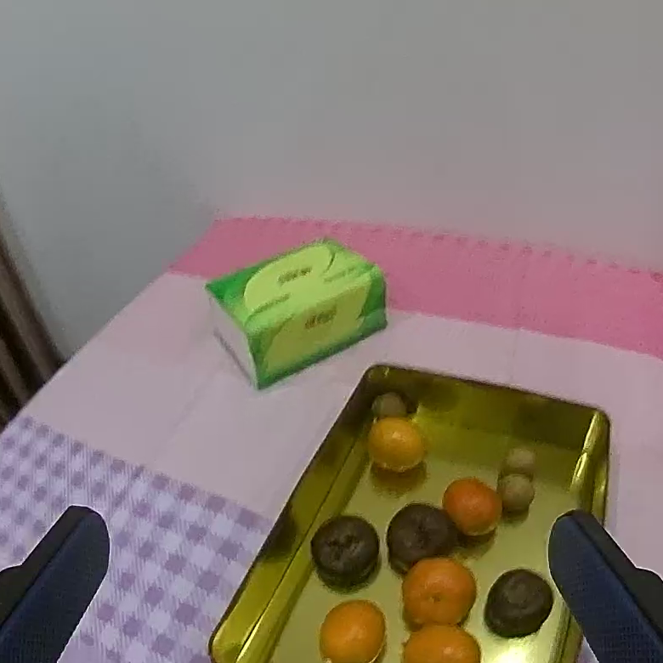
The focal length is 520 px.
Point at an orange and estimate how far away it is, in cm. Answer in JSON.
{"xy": [440, 586], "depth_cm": 25.2}
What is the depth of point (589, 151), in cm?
45.5
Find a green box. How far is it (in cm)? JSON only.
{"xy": [284, 314], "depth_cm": 41.4}
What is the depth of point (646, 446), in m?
0.337
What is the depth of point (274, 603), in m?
0.290
